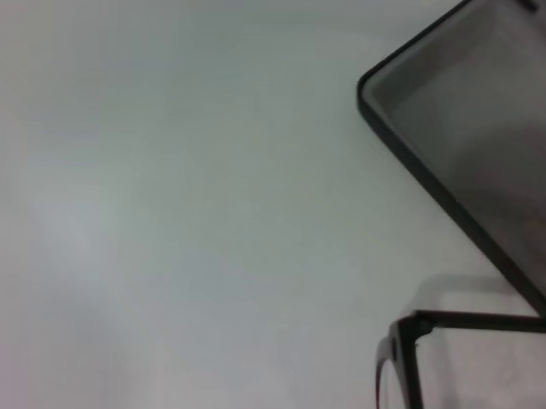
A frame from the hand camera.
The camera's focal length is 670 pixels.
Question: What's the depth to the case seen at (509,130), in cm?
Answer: 22.8 centimeters

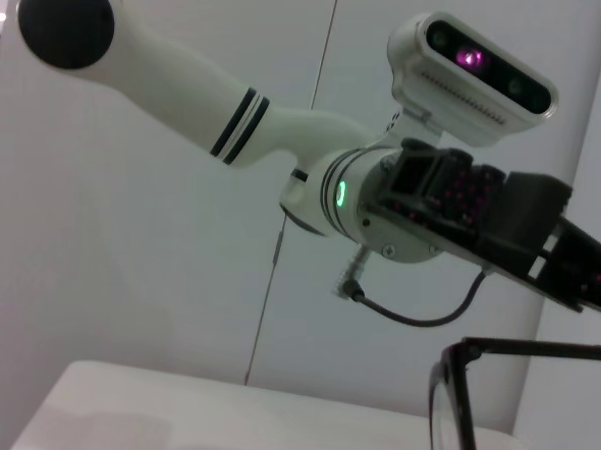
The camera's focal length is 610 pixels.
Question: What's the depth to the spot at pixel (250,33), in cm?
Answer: 75.1 centimeters

